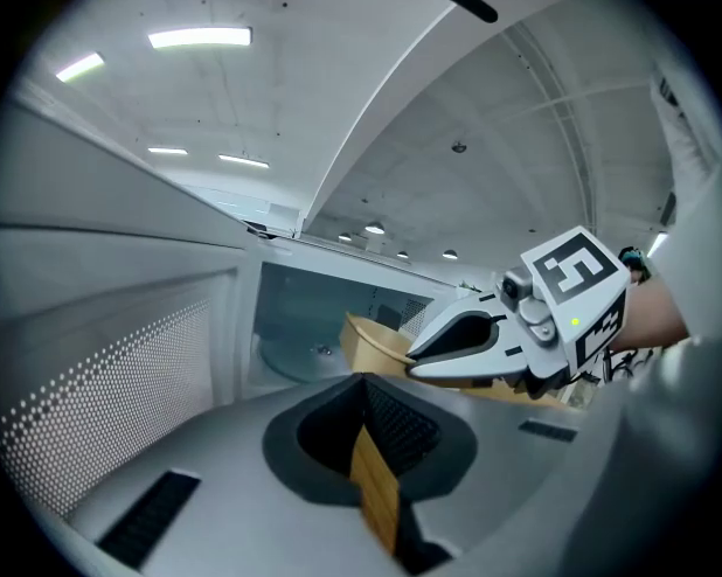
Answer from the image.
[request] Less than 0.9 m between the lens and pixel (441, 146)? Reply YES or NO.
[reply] NO
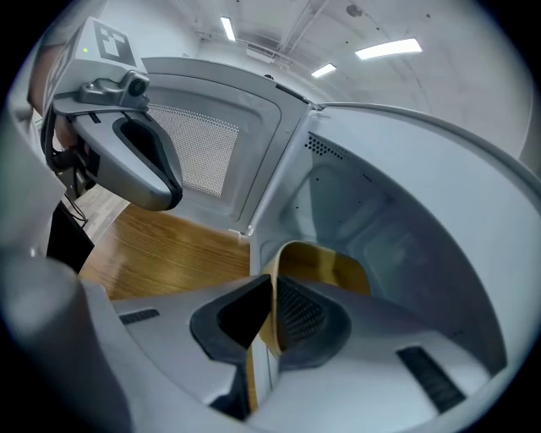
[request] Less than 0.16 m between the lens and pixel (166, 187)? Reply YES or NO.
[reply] YES
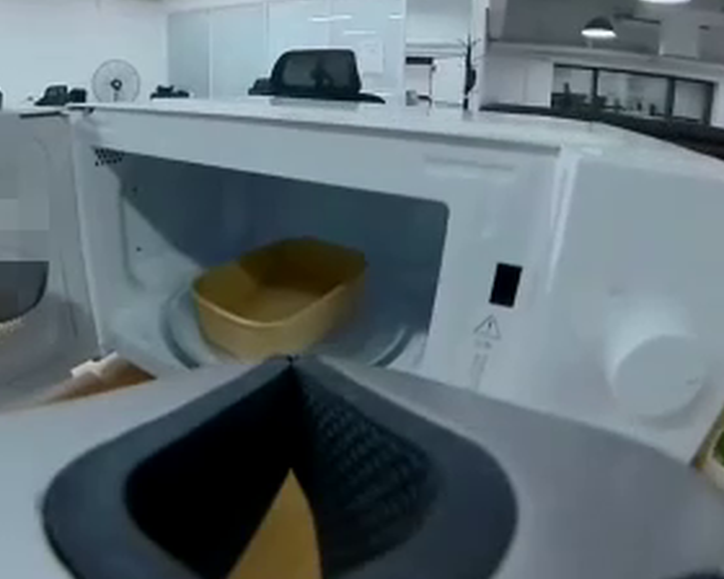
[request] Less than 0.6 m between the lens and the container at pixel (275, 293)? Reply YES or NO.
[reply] YES
